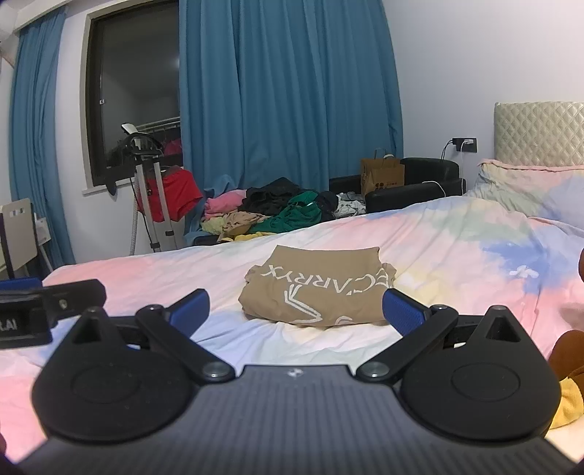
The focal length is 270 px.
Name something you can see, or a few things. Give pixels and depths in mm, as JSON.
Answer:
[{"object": "dark sofa", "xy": [412, 190], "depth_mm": 1264}]

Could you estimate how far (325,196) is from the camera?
4.972 feet

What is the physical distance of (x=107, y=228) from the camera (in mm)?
1675

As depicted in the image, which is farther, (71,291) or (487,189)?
(487,189)

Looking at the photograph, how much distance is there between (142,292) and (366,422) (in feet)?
1.996

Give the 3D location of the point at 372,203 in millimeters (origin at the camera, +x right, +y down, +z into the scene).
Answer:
(370, -119, 1281)

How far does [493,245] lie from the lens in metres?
0.539

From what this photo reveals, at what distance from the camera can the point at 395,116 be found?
1.932 meters

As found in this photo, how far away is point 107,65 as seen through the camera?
58.62 inches

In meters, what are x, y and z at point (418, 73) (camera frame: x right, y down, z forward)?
(0.880, -1.109, 1.589)

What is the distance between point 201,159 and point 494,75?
1832mm

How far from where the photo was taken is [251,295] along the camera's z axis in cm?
43.0

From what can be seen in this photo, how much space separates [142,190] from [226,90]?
903 millimetres

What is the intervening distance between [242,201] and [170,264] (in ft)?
3.233

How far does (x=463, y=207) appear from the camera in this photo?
0.796 metres

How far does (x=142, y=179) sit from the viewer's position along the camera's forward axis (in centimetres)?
112.2

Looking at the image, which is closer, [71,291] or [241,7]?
[71,291]

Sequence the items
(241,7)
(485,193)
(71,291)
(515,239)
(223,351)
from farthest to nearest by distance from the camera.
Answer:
1. (241,7)
2. (485,193)
3. (515,239)
4. (223,351)
5. (71,291)
